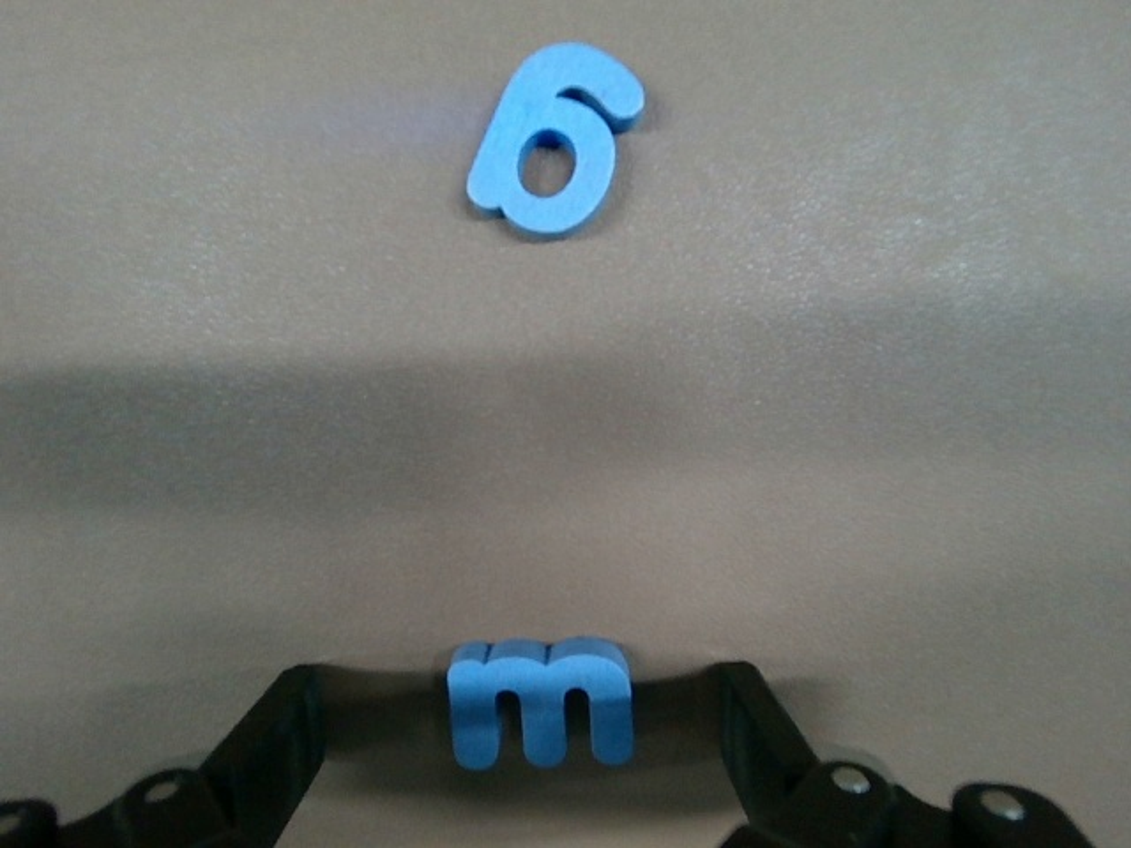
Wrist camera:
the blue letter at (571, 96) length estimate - 33 mm
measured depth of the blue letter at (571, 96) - 122 mm
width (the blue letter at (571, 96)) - 23 mm
